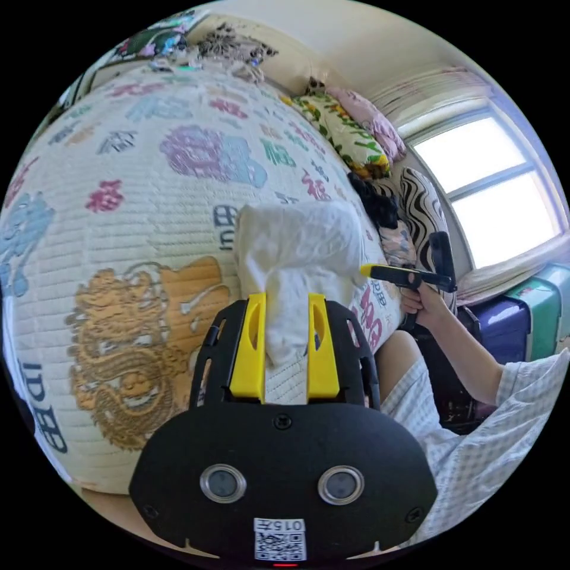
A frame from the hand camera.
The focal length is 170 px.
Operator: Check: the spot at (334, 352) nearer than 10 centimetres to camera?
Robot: yes
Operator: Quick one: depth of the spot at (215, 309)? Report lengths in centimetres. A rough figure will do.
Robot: around 16 centimetres
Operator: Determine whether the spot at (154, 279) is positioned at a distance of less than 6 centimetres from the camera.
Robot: no
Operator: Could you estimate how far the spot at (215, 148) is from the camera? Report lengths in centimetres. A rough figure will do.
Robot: around 20 centimetres
